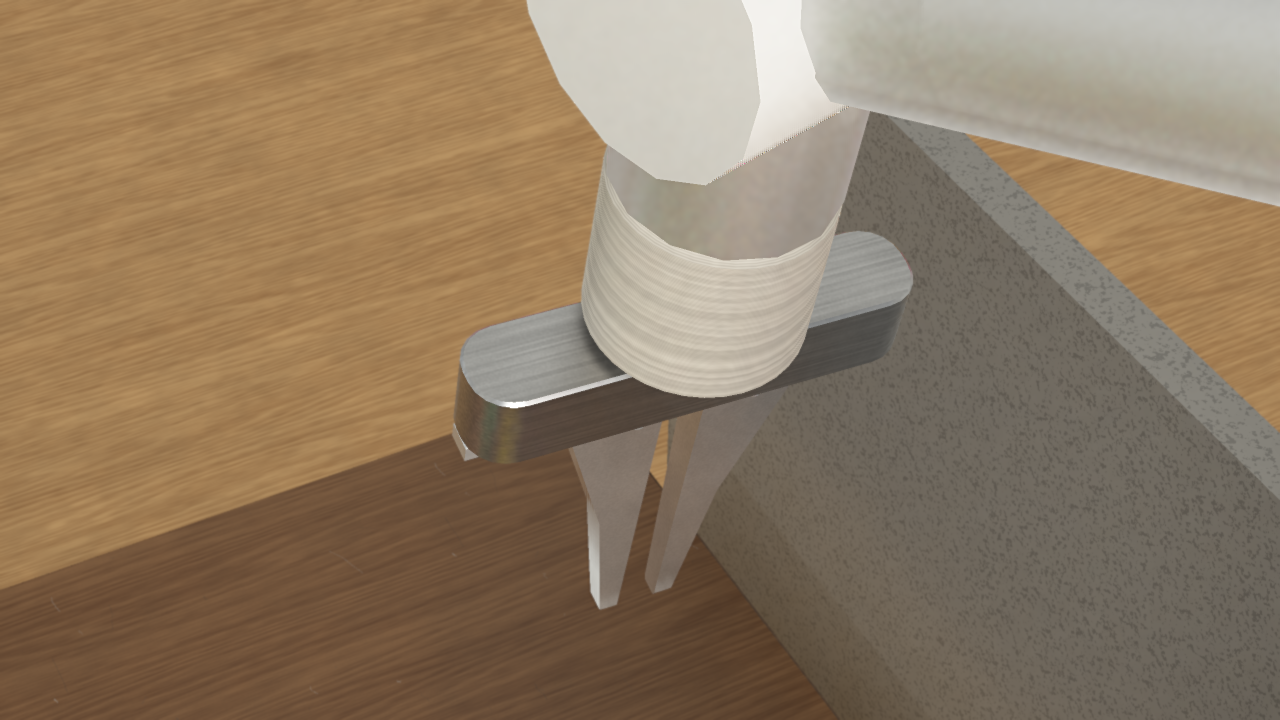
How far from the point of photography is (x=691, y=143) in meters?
0.52

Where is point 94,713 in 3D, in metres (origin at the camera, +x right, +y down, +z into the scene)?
(-0.223, 0.145, 1.017)

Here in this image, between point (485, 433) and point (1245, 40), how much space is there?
258mm

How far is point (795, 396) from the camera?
1090 millimetres

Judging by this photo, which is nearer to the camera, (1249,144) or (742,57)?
(1249,144)

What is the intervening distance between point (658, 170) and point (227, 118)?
7.645 feet

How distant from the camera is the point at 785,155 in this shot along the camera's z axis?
1.798 feet

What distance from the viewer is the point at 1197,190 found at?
2.74 meters

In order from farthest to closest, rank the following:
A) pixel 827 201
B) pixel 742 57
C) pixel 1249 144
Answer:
pixel 827 201, pixel 742 57, pixel 1249 144

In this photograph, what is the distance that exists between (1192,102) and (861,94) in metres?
0.09

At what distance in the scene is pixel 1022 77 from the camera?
456mm

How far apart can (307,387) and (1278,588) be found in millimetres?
1753

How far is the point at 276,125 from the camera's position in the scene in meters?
2.80

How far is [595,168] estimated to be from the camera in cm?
274.7

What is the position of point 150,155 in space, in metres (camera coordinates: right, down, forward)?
(-0.542, -0.226, 2.752)

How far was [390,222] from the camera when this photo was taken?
267.0 centimetres

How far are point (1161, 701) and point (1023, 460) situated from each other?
0.10m

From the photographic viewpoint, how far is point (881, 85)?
0.49m

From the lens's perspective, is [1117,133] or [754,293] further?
[754,293]

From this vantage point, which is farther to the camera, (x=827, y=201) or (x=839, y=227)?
(x=839, y=227)

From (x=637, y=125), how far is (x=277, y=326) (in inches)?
80.35

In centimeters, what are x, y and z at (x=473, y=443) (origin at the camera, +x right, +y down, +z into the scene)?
(-4.2, 2.1, 62.7)

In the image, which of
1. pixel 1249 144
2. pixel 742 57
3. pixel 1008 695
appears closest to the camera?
pixel 1249 144
